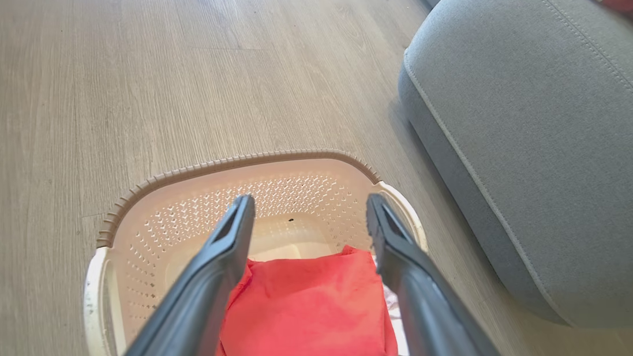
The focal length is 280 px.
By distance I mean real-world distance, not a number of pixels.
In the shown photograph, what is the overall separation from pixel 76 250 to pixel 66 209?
2.29 inches

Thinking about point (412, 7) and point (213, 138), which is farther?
point (412, 7)

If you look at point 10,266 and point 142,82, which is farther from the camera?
point 142,82

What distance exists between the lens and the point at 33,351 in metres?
0.291

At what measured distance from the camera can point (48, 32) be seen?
458 millimetres

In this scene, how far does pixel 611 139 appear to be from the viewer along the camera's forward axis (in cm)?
31.3

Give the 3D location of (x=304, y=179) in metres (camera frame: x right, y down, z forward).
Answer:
(-0.017, 0.001, 0.368)

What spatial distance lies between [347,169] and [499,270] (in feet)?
1.139

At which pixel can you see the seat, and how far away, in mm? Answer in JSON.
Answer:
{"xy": [558, 142], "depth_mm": 356}

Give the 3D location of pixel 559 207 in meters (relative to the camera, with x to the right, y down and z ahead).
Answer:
(0.325, 0.040, 0.367)

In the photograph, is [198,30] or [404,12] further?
[404,12]

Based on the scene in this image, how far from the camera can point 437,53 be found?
1.577 feet

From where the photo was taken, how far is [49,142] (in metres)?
0.388

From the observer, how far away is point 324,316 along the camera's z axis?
261 mm

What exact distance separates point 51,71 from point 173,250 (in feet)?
1.201

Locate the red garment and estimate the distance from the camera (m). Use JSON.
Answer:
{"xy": [310, 314], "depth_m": 0.269}

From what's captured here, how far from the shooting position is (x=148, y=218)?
276mm

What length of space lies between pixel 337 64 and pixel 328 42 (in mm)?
78

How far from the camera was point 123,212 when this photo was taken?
0.788 feet
